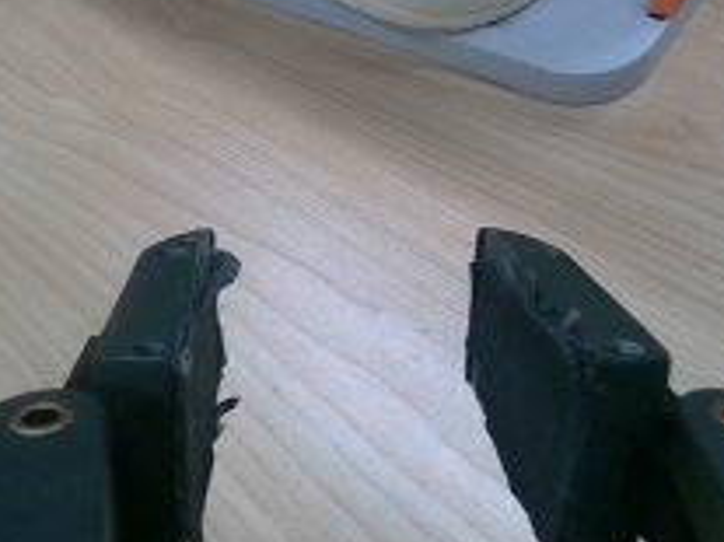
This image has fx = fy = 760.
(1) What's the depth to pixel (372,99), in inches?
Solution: 9.7 in or so.
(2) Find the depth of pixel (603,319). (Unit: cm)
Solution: 8.4 cm or so.
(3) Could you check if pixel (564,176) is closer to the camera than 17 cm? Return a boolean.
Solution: false
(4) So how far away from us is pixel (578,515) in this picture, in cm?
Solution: Roughly 8.2 cm.
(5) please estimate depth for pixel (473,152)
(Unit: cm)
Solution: About 22.8 cm from the camera.
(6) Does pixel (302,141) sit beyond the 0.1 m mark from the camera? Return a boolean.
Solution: true
